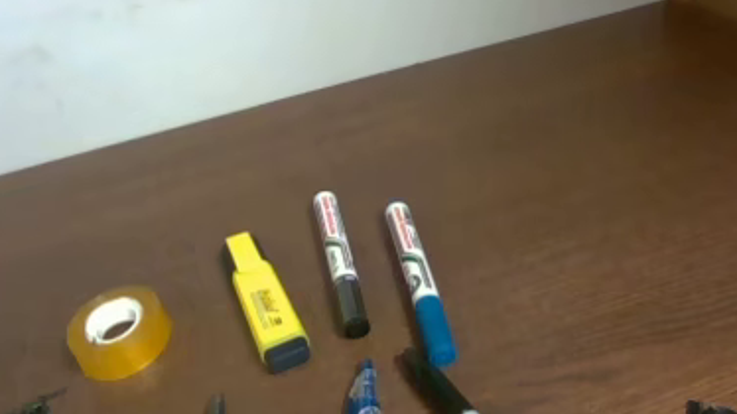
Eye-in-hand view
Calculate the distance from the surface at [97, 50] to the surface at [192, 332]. ~0.308 meters
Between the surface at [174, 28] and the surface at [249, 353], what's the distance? ~0.338 meters
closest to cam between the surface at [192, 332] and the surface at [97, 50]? The surface at [192, 332]
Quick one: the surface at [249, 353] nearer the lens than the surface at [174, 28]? Yes
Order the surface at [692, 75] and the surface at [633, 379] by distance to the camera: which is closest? The surface at [633, 379]
